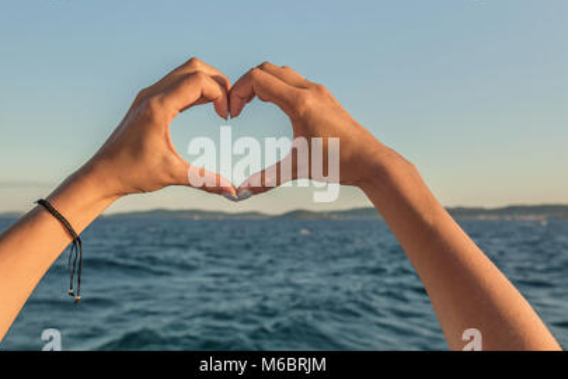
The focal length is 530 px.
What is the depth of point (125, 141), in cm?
54.0
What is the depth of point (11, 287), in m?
0.442
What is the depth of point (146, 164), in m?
0.539
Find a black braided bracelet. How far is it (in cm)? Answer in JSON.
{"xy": [72, 251], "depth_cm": 55.4}
